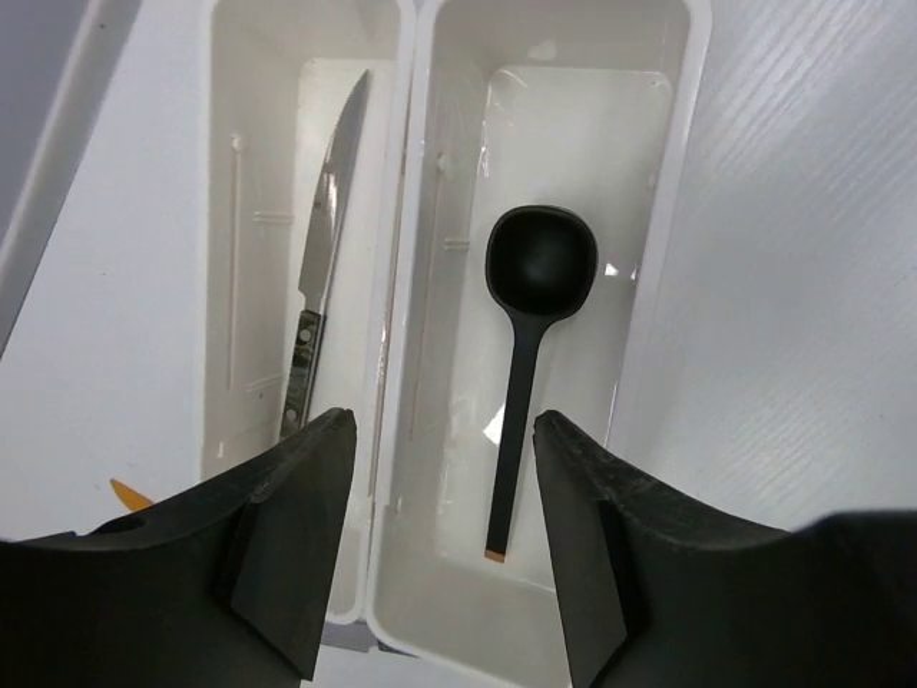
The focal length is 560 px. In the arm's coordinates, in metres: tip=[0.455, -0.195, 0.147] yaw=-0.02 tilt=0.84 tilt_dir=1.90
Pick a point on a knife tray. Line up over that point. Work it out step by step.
Knife tray: pixel (251, 158)
Going straight down, the gripper lands at: (531, 363)
Error right in the image ≈ -0.129 m
Error up in the image ≈ 0.093 m
Image right, in the arm's axes = (cos(yaw), sin(yaw)) = (cos(-0.02), sin(-0.02)) = (1.000, -0.020)
Image up, in the arm's axes = (-sin(yaw), cos(yaw)) = (0.020, 1.000)
Move = error right × image right + error up × image up = -0.129 × (1.000, -0.020) + 0.093 × (0.020, 1.000) = (-0.127, 0.096) m
New position = tip + move = (0.455, -0.195) + (-0.127, 0.096) = (0.328, -0.099) m
Distance to move = √((-0.127)² + 0.096²) = 0.159 m
Lined up already (within 0.02 m)? 0.159 ≥ 0.02, so no
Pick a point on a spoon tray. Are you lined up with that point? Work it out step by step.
Spoon tray: pixel (631, 158)
Going straight down, the gripper lands at: (531, 363)
Error right in the image ≈ 0.038 m
Error up in the image ≈ 0.087 m
Image right, in the arm's axes = (cos(yaw), sin(yaw)) = (cos(-0.02), sin(-0.02)) = (1.000, -0.020)
Image up, in the arm's axes = (-sin(yaw), cos(yaw)) = (0.020, 1.000)
Move = error right × image right + error up × image up = 0.038 × (1.000, -0.020) + 0.087 × (0.020, 1.000) = (0.040, 0.086) m
New position = tip + move = (0.455, -0.195) + (0.040, 0.086) = (0.495, -0.109) m
Distance to move = √(0.040² + 0.086²) = 0.095 m
Lined up (within 0.02 m)? 0.095 ≥ 0.02, so no
